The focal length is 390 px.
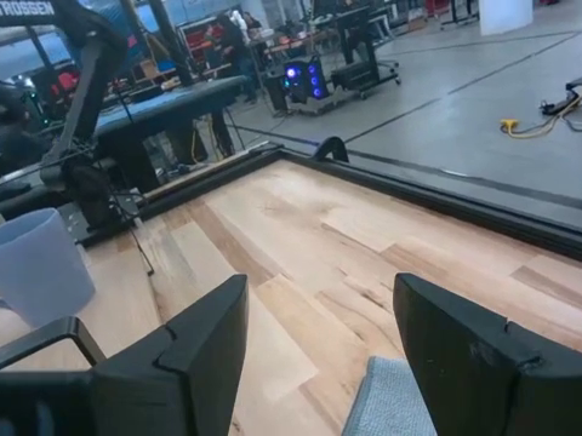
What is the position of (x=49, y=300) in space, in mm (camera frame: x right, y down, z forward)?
(-249, 85, 396)

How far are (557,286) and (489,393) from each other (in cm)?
31.4

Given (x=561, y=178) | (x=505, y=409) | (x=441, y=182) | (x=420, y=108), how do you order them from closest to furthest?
(x=505, y=409) → (x=561, y=178) → (x=441, y=182) → (x=420, y=108)

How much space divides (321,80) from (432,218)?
476.6 centimetres

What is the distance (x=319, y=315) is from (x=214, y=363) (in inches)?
11.91

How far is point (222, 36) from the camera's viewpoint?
4.862 metres

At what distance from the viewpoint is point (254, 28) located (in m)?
4.864

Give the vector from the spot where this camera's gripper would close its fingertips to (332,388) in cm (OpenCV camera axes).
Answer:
(2.3, 10.8, 18.4)

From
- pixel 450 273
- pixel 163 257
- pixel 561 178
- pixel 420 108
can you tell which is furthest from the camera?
pixel 420 108

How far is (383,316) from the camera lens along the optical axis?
344 mm

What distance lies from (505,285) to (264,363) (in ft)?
0.704

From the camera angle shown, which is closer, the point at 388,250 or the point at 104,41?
the point at 388,250

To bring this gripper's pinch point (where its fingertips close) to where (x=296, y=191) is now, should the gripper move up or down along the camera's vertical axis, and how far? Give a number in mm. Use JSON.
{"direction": "up", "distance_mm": 61}

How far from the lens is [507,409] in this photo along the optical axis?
0.199 ft

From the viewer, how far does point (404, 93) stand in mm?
4683

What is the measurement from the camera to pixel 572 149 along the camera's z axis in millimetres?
2460

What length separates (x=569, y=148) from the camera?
8.168ft

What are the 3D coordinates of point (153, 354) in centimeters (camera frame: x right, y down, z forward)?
(-2.2, 2.2, 6.3)

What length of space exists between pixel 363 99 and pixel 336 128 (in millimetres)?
1030

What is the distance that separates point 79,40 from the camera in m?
0.688

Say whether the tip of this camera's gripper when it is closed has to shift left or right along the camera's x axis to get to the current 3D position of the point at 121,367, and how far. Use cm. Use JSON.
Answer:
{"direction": "left", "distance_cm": 3.4}

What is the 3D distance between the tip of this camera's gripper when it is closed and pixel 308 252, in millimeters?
362

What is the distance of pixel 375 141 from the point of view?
363.6 cm

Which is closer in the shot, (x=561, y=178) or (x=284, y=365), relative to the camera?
(x=284, y=365)

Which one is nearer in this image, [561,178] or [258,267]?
[258,267]

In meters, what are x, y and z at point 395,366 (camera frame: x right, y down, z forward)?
(0.069, 0.099, 0.262)

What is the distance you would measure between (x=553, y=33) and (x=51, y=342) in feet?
20.307
